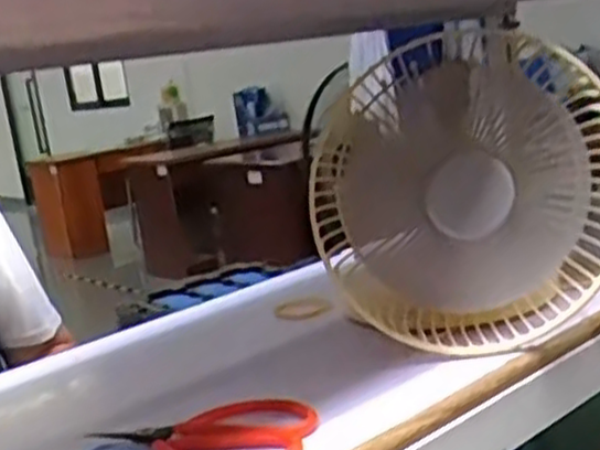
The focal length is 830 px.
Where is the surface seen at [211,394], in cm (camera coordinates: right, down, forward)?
(-7.7, 14.7, 72.3)

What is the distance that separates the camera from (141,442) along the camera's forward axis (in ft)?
1.485

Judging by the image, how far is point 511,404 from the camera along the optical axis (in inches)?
20.20

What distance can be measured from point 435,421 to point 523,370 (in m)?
0.095

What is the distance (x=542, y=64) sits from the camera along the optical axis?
1.696 feet

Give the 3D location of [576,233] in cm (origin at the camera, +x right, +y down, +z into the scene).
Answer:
(18.4, 0.6, 55.1)

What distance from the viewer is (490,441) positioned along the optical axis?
0.498 metres

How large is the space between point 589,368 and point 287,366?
0.794ft

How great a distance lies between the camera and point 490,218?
51.4 cm

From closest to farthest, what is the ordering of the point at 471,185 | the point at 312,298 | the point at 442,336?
the point at 471,185 → the point at 442,336 → the point at 312,298

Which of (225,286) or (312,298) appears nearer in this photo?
(312,298)

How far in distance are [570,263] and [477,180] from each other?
105 millimetres

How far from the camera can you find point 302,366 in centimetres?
68.8

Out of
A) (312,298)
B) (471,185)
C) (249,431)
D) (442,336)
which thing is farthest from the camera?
(312,298)

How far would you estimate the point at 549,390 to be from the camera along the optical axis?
1.814 ft

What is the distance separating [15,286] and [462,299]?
2.095 ft

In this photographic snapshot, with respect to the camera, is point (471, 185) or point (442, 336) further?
point (442, 336)

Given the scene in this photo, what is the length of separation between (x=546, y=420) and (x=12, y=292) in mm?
704

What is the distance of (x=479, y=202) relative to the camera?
1.665 ft

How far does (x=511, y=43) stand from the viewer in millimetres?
533

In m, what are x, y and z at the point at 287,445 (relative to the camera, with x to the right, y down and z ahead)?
(-0.007, 0.114, 0.431)

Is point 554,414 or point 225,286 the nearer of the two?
point 554,414

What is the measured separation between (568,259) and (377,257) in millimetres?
128
